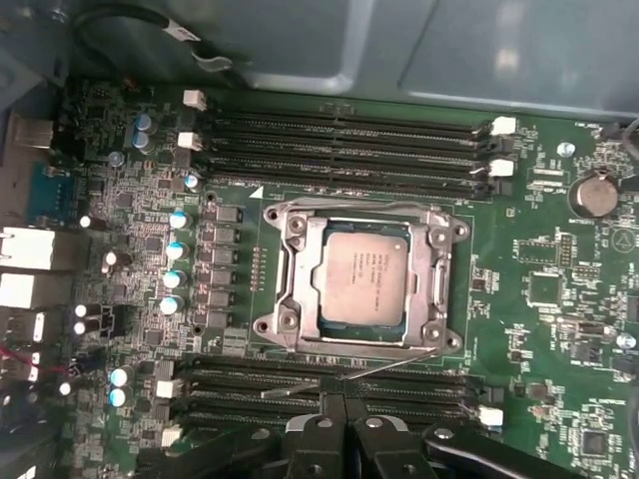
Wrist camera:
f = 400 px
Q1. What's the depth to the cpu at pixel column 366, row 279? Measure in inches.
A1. 7.5

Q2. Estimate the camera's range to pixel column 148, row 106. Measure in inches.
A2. 8.0

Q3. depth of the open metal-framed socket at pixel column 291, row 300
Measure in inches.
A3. 7.6

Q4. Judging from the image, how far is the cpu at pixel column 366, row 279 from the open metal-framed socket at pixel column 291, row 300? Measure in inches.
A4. 1.5

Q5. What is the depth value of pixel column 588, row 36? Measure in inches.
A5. 5.5

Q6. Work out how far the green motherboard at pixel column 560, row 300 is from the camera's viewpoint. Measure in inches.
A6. 7.8

